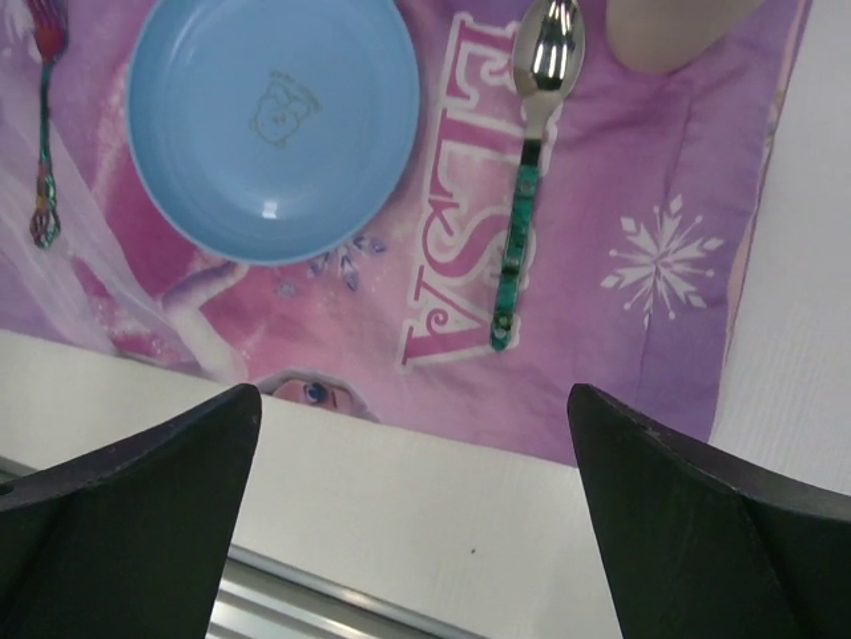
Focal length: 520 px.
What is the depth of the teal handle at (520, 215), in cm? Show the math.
Actual size ≈ 13.3 cm
Opposite edges: (497, 350), (534, 139)
Size in the image = sqrt((534 - 497)^2 + (350 - 139)^2) = 214 px
Depth = focal length * actual size / size in the image = 520 * 13.3 / 214 = 32.3 cm
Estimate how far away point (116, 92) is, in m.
0.369
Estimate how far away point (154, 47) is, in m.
0.342
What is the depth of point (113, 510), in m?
0.079
